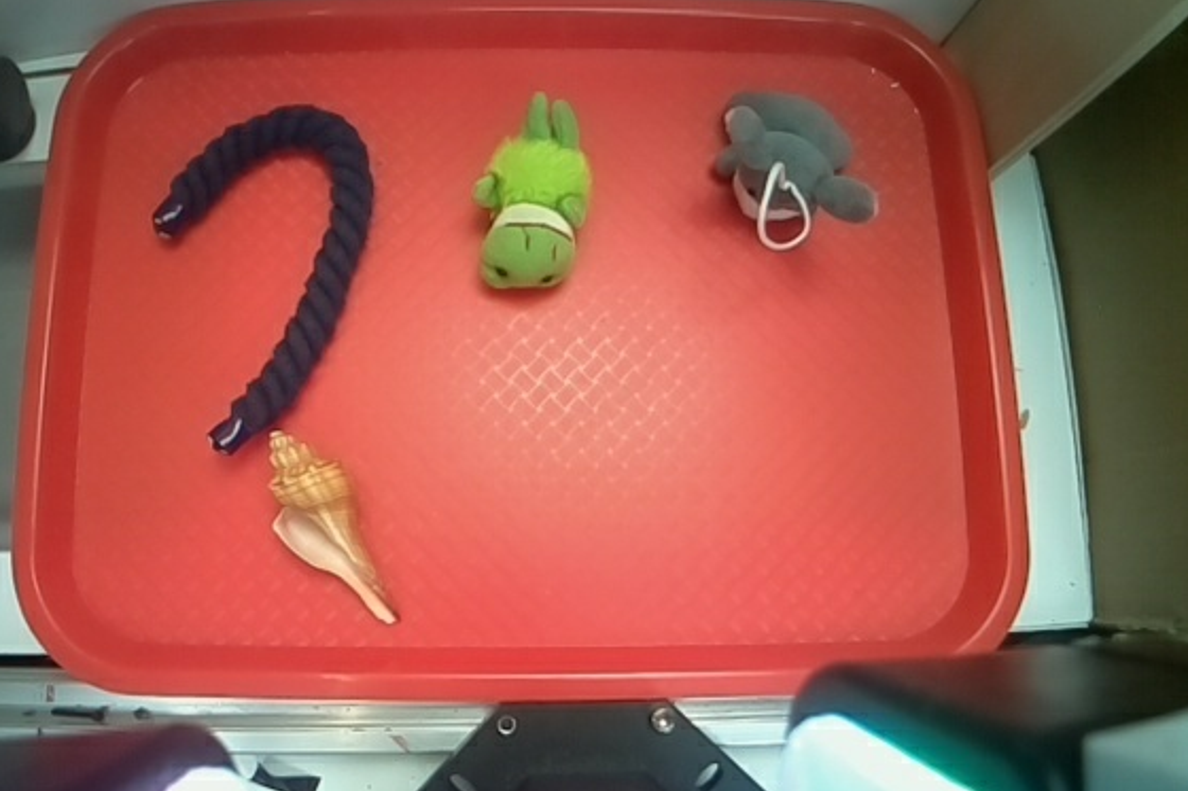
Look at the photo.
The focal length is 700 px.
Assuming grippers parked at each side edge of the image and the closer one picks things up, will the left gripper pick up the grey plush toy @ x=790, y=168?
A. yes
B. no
B.
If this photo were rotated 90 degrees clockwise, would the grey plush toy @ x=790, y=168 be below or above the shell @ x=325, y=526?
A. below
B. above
A.
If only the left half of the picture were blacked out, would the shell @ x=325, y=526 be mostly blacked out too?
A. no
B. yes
B.
